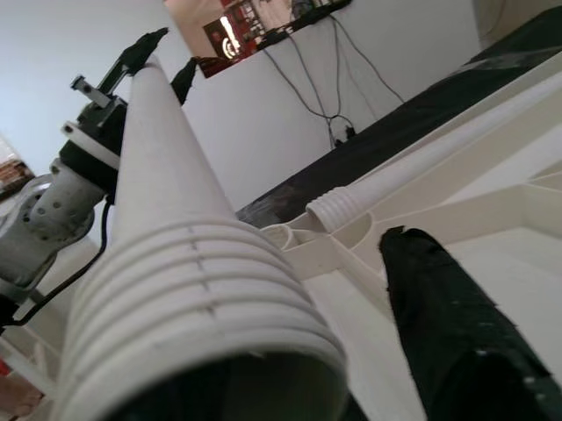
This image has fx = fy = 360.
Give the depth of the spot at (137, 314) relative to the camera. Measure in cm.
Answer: About 7.3 cm
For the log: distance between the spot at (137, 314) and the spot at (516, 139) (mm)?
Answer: About 341 mm
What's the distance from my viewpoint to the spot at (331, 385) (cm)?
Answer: About 8.4 cm
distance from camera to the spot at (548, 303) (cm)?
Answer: About 18.6 cm
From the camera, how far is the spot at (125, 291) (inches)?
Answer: About 3.1 in
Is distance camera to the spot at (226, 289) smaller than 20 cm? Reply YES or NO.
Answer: YES
